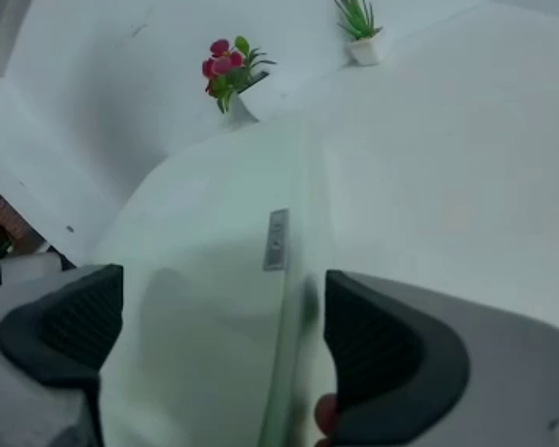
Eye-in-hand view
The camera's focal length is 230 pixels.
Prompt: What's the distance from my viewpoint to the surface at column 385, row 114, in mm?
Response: 256

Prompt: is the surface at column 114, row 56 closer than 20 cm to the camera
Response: No.

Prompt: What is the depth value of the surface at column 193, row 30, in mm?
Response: 319

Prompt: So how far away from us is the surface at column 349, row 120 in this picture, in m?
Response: 0.284

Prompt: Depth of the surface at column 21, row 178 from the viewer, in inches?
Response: 18.2

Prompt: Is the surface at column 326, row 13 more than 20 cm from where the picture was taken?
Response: Yes.

